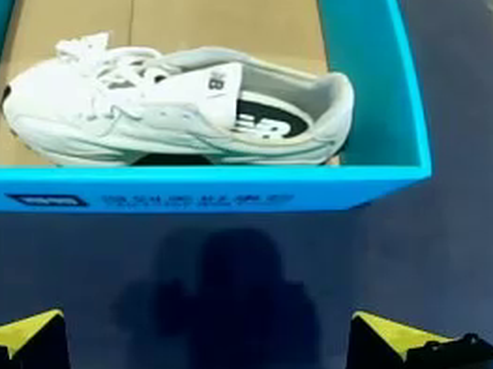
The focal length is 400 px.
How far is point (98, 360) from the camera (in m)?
0.320
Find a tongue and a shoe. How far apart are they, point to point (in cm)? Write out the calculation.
Tongue: at (210, 88), depth ≈ 26.5 cm
Shoe: at (94, 107), depth ≈ 28.0 cm
Difference in the image plane ≈ 8.6 cm
Depth difference = 28.0 - 26.5 = 1.5 cm
Total distance = √(difference in the image plane² + depth difference²) = √(8.6² + 1.5²) = 8.7 cm
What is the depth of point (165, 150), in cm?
28.4
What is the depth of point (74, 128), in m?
0.290
